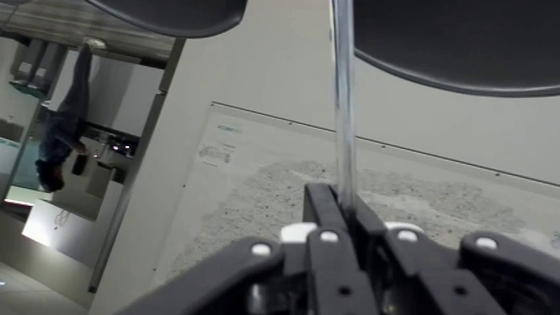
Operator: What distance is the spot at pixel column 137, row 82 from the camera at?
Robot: About 429.3 cm.
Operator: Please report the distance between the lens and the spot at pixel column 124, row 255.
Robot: 214.2 cm or so.
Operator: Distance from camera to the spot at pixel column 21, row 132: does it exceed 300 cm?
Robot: yes
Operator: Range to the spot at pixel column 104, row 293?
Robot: Approximately 213.0 cm.
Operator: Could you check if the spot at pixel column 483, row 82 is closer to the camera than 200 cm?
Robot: yes
